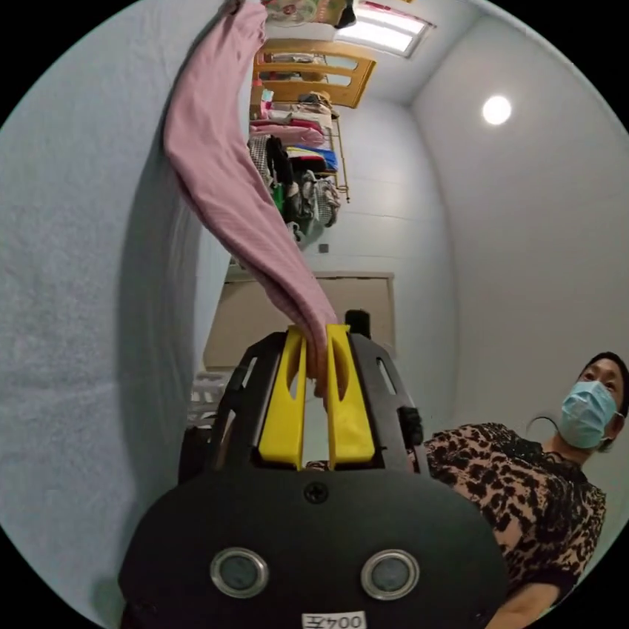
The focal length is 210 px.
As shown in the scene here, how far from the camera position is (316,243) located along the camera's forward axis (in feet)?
8.266

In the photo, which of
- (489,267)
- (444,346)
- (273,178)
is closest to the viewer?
(273,178)

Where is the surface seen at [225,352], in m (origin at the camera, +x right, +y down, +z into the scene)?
(-1.057, 0.436, 2.329)

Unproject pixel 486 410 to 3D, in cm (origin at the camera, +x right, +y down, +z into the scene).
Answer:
(239.4, 128.3, 211.3)

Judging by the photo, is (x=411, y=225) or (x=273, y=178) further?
(x=411, y=225)

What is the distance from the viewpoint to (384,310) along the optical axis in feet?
8.659

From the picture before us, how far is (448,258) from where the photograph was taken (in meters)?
2.807

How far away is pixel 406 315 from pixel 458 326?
39.10 inches

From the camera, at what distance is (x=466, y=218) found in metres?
2.439

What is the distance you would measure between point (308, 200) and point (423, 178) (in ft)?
7.415

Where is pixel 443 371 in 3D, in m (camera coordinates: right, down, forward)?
(1.981, 0.844, 2.778)

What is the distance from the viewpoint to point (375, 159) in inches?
103.11

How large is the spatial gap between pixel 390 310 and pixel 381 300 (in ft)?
0.583

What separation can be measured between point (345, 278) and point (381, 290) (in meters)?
0.499

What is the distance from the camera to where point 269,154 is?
1402 mm

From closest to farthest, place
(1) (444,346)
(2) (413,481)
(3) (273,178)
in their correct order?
(2) (413,481)
(3) (273,178)
(1) (444,346)

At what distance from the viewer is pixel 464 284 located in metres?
2.651

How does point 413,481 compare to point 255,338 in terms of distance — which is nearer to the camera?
point 413,481

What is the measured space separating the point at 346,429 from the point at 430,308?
3.147 metres

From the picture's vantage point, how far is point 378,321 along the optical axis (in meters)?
2.623

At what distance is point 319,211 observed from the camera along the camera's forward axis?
2054 mm

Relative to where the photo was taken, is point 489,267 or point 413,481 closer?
point 413,481

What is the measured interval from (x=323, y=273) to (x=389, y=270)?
0.895 metres
